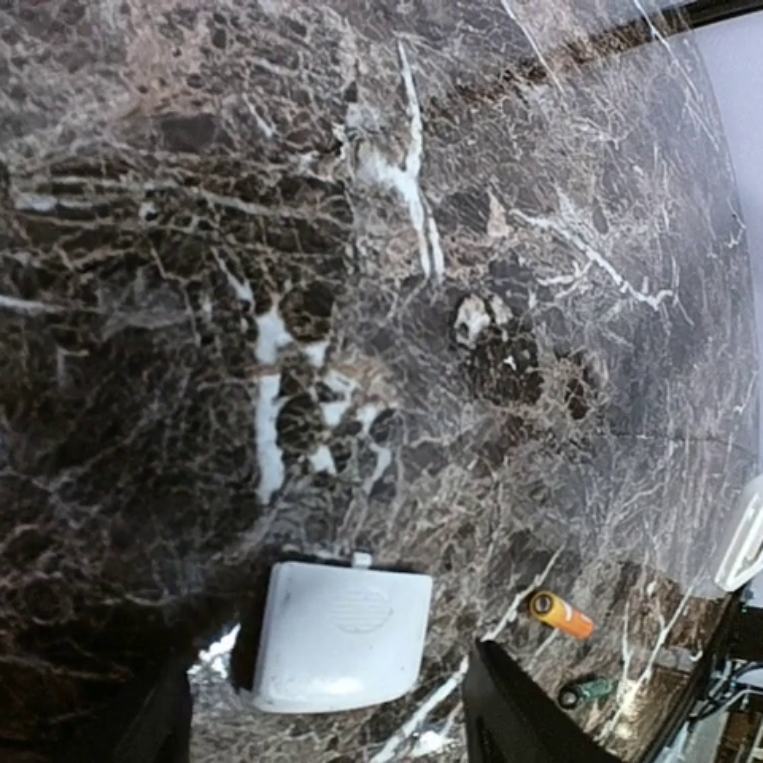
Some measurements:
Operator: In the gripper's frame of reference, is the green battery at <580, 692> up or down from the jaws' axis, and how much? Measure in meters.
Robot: Shift 0.111 meters down.
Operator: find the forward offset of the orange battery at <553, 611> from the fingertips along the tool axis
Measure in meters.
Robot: Roughly 0.057 meters ahead of the tips.
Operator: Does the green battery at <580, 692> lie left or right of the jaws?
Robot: Easy: right.
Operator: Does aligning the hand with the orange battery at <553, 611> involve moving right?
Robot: yep
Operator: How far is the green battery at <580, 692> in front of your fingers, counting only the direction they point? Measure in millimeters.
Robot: 57 millimeters or so.
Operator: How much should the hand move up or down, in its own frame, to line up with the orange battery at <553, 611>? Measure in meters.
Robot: Move 0.052 meters down.
